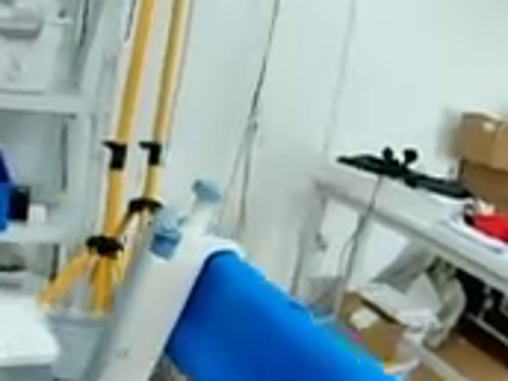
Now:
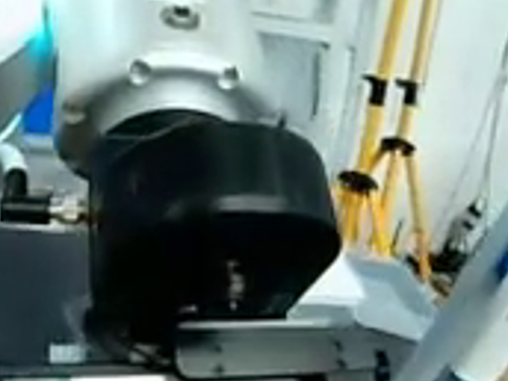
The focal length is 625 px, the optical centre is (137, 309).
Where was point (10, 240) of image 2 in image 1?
out of view
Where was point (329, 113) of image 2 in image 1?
[77, 182]
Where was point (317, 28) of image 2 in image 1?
[61, 99]
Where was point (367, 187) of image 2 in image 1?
[114, 250]
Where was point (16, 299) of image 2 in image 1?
out of view
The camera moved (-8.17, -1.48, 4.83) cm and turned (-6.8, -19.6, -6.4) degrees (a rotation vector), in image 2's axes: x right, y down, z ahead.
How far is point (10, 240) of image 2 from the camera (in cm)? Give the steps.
Match in image 1: out of view, so can't triangulate
Estimated depth ~ 74.4 cm
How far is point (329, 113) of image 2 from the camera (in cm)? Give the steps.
Match in image 1: (77, 182)
Lens distortion: too large to triangulate
Estimated depth ~ 211.6 cm
